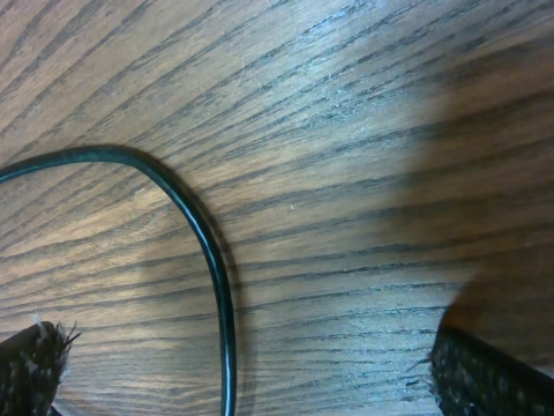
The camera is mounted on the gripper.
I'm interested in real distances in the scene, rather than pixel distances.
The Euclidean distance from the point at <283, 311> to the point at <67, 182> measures nine centimetres.
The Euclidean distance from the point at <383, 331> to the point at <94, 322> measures eleven centimetres.
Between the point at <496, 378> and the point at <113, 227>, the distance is eleven centimetres.
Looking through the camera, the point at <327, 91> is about nine centimetres away.
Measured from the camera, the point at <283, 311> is eleven centimetres away.
